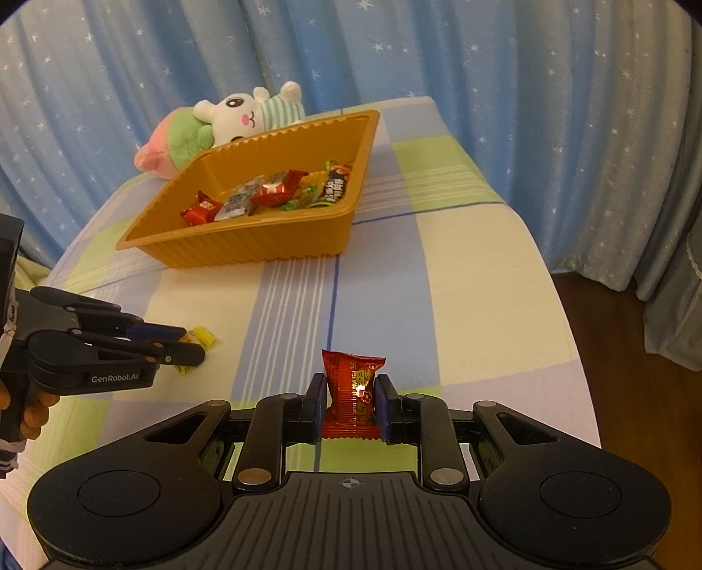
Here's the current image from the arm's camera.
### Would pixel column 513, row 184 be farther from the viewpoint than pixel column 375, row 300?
yes

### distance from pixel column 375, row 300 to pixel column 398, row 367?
~2.4 inches

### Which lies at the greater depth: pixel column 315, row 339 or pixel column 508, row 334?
pixel column 315, row 339

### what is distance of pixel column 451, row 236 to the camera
~10.9 inches

